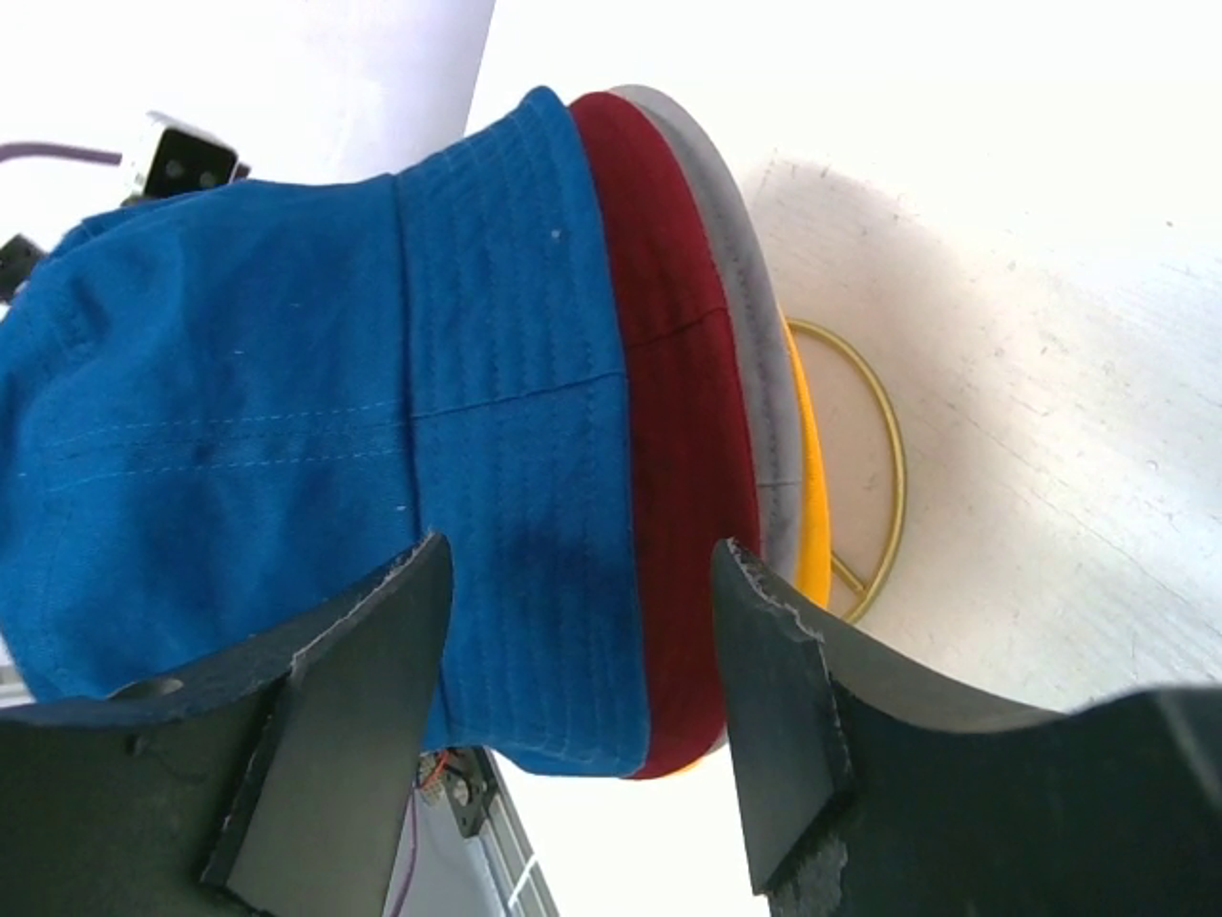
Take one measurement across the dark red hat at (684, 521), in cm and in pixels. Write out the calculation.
Real size ≈ 16.1 cm
Edge pixels: (647, 120), (706, 749)
Size in the image = sqrt((706 - 647)^2 + (749 - 120)^2) = 632 px
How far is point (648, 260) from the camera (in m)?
0.169
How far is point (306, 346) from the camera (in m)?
0.167
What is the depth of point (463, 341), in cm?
16.5
